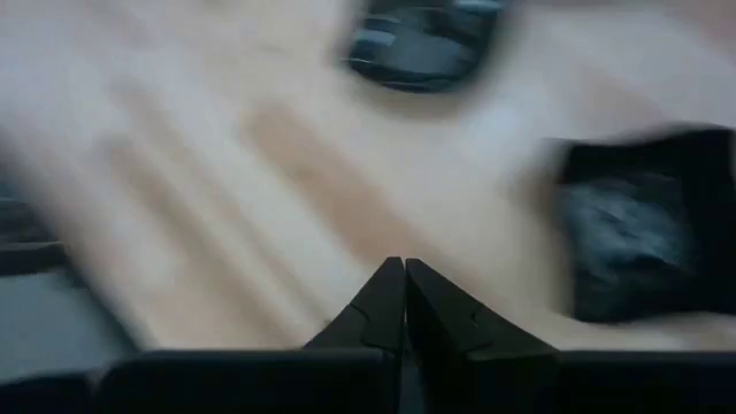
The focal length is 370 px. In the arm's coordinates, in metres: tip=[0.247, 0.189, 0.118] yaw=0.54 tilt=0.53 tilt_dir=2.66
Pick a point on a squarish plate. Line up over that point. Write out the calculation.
Squarish plate: pixel (644, 230)
Spot straight below the gripper: (444, 256)
Offset right in the picture: about 0.098 m
Offset up in the picture: about 0.015 m
Picture right, in the arm's axes = (cos(yaw), sin(yaw)) = (cos(0.54), sin(0.54)) = (0.858, 0.514)
Picture up, in the arm's axes = (-sin(yaw), cos(yaw)) = (-0.514, 0.858)
Move = offset right * picture right + offset up * picture up = 0.098 * (0.858, 0.514) + 0.015 * (-0.514, 0.858) = (0.076, 0.063) m
Target = tip + move = (0.247, 0.189) + (0.076, 0.063) = (0.323, 0.252) m
Distance to move = sqrt(0.076^2 + 0.063^2) = 0.099 m
Lined up already (within 0.02 m)? 0.099 >= 0.02, so no
